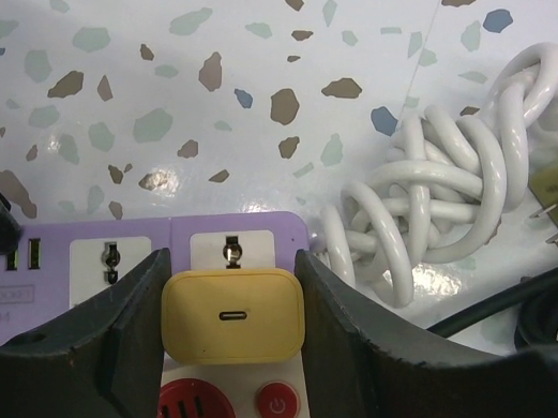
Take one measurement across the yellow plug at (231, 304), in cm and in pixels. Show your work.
True span ≈ 2.8 cm
Edge pixels: (230, 268), (234, 364)
Span in the image = sqrt((234 - 230)^2 + (364 - 268)^2) = 96 px
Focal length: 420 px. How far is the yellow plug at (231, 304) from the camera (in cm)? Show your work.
Distance from the camera = focal length * true span / span in the image = 420 * 2.8 / 96 = 12.2 cm
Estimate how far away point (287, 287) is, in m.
0.124
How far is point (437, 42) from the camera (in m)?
0.213
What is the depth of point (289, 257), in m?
0.166
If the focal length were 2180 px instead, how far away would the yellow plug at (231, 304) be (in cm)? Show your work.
Distance from the camera = focal length * true span / span in the image = 2180 * 2.8 / 96 = 63.6 cm
